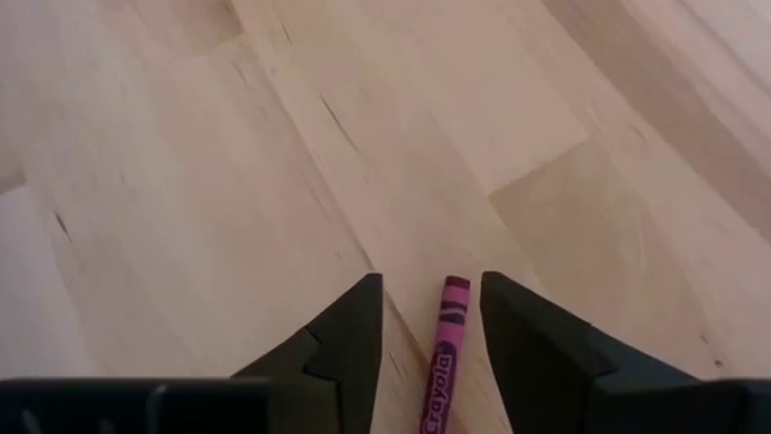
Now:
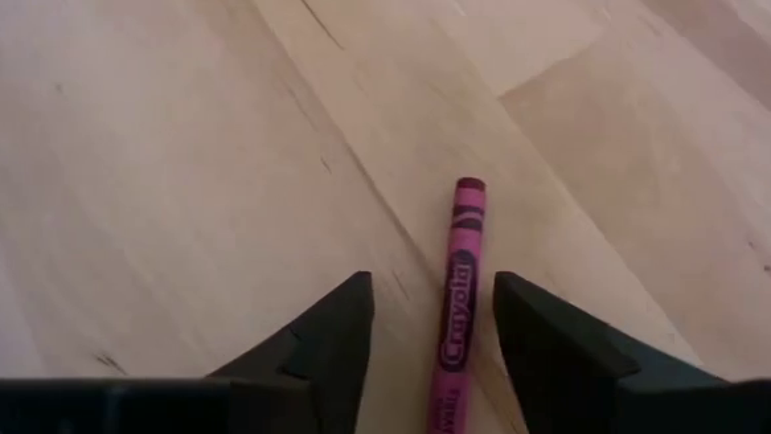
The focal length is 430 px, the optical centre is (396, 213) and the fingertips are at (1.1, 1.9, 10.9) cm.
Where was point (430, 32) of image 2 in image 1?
[432, 133]
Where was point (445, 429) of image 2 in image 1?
out of view
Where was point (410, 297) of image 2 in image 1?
[401, 372]
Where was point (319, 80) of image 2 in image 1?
[336, 178]
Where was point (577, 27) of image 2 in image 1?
[563, 127]
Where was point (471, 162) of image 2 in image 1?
[460, 256]
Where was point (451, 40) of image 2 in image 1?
[451, 142]
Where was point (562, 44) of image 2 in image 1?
[549, 146]
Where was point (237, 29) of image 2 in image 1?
[271, 130]
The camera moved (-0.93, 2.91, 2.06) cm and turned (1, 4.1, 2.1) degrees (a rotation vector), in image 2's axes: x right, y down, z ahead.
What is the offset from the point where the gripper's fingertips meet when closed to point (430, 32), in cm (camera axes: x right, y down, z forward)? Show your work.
Match in image 1: (432, 133)
Lens distortion: small
Without the rotation = (432, 133) rotated by (-1, -4.1, -2.1) degrees = (398, 140)
Parallax in y = 140 − 32 = 108 px
Pixels from centre = 140 − 213 = -73 px
Depth = (focal length × move down − pixels from centre × move ahead) / parallax = (430 × 2.91 − (-73) × 2.06) / 108 = (1251.3 − (-150.38)) / 108 = 1401.68 / 108 = 13.0 cm
Right of the camera = (x − centre x) × depth / focal length = (430 − 396) × 13.0 / 430 = 1.0 cm
Down from the camera = (y − centre y) × depth / focal length = (32 − 213) × 13.0 / 430 = -5.5 cm
From the fingertips = (right, down, depth) − fingertips = (1.0, -5.5, 13.0) − (1.1, 1.9, 10.9) = (-0.1, -7.4, 2.1) cm
Between the fingers? no
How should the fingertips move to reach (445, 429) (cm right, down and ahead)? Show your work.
Match in image 1: out of view, so can't triangulate
Depth ≈ 9.4 cm
Right of the camera = (x − centre x) × depth / focal length = (445 − 396) × 9.4 / 430 = 1.1 cm
Down from the camera = (y − centre y) × depth / focal length = (429 − 213) × 9.4 / 430 = 4.7 cm
From the fingertips = (right, down, depth) − fingertips = (1.1, 4.7, 9.4) − (1.1, 1.9, 10.9) = (0.0, 2.8, -1.5) cm
Between the fingers? no
